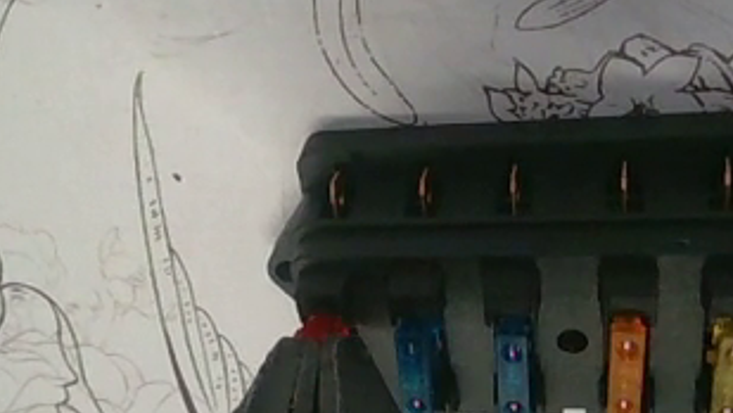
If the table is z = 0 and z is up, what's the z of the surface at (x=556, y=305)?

2.8 cm

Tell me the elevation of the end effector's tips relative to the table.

3.9 cm

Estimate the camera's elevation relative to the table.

14.6 cm

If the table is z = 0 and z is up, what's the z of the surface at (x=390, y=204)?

1.5 cm

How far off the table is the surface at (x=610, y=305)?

3.3 cm

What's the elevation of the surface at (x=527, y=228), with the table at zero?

2.2 cm

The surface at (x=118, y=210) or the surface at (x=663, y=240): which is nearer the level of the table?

the surface at (x=118, y=210)

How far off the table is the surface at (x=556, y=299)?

2.7 cm

